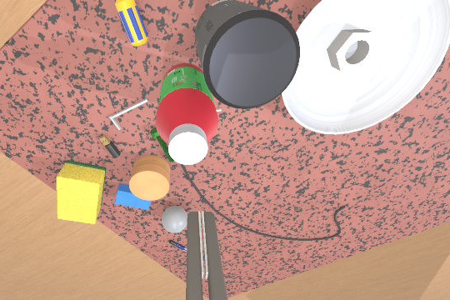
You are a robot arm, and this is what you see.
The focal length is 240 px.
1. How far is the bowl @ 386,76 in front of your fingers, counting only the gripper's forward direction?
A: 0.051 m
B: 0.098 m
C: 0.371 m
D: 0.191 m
D
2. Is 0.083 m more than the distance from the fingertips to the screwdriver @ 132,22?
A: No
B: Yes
A
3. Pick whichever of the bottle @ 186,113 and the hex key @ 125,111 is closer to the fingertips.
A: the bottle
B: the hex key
A
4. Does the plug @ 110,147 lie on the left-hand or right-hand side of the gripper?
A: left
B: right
A
